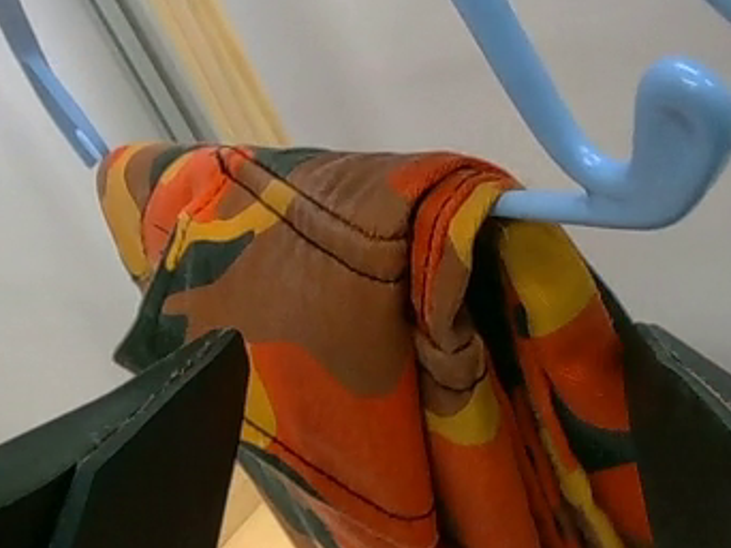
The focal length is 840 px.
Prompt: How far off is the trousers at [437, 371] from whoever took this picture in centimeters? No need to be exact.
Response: 14 cm

